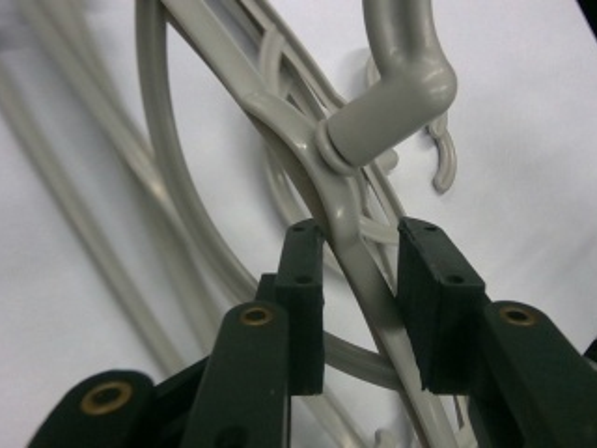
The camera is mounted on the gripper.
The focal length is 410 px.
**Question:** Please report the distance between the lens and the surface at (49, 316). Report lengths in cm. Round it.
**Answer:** 15

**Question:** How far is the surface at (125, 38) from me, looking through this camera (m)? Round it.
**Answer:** 0.19

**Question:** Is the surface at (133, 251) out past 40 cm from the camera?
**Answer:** no

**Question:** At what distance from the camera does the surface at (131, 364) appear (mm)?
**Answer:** 159

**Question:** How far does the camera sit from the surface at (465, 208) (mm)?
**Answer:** 254

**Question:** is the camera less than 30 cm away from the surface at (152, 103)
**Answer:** yes

